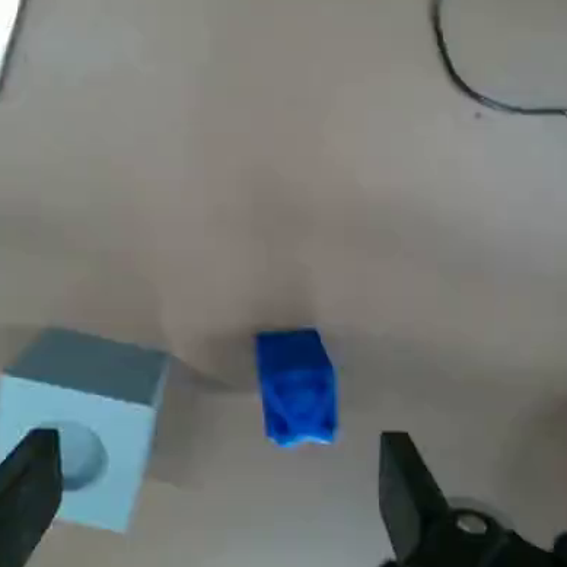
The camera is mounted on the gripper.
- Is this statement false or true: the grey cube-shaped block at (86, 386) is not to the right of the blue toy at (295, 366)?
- true
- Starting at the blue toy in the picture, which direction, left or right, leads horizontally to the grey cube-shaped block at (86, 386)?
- left
